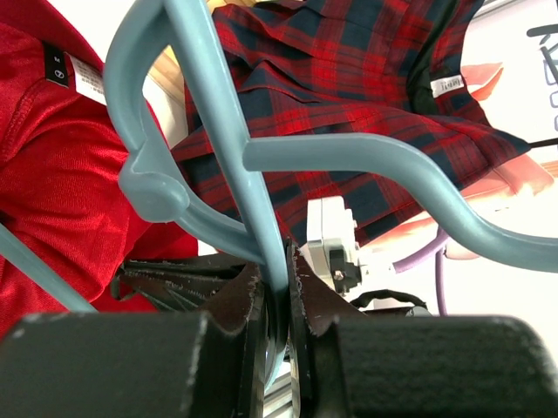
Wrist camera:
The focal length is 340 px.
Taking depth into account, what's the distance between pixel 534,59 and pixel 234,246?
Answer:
Looks like 31.5 inches.
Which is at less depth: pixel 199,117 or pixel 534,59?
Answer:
Pixel 199,117.
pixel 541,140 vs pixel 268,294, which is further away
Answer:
Looks like pixel 541,140.
